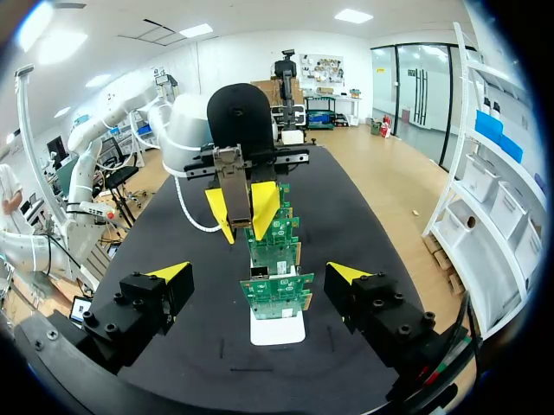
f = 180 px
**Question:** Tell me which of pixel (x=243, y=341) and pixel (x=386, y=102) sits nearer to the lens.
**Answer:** pixel (x=243, y=341)

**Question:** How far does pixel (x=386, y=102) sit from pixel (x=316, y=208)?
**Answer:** 14.8 ft

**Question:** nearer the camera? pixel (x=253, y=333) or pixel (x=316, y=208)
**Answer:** pixel (x=253, y=333)

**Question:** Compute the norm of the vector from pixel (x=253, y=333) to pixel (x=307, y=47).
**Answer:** 14.8 ft

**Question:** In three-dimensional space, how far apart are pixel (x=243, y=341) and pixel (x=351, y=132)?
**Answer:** 12.9 ft

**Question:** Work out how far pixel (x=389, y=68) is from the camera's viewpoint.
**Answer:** 8.5 ft

